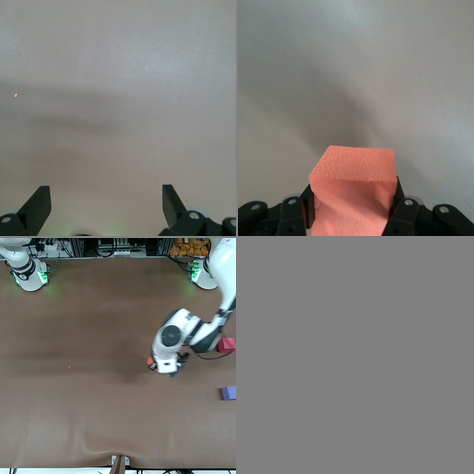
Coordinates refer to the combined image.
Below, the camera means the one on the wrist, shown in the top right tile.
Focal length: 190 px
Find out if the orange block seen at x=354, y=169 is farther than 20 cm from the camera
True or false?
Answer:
false
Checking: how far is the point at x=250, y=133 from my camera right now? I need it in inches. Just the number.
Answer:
11.0
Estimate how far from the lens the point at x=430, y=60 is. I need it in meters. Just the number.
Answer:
0.219
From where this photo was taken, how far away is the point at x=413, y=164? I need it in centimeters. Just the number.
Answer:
24.2
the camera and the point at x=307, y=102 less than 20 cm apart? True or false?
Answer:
false
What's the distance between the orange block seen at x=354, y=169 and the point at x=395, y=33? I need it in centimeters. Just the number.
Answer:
16.8
